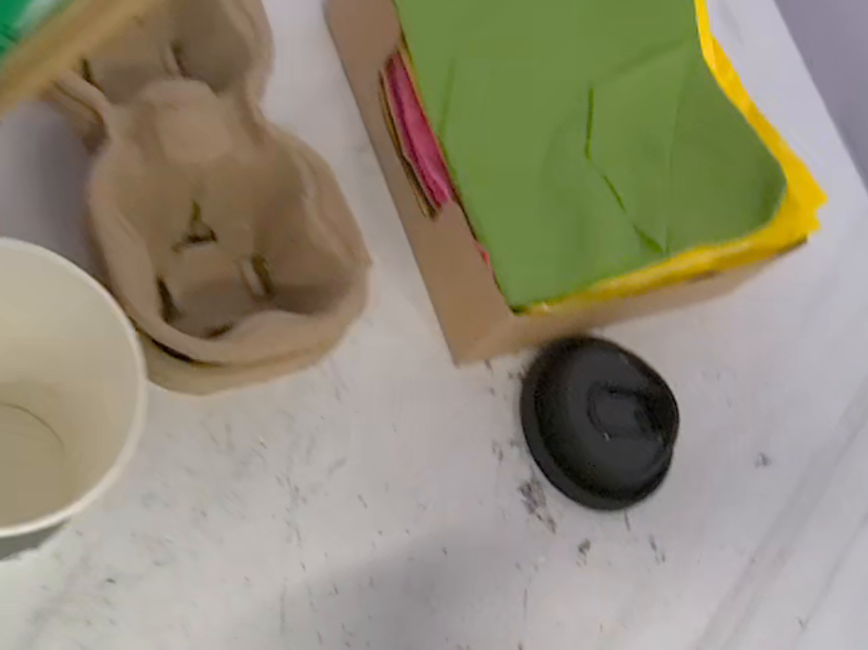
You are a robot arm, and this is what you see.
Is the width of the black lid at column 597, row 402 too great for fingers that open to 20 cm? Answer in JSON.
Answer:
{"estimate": false}
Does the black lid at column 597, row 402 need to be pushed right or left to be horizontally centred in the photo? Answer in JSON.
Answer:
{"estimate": "left"}
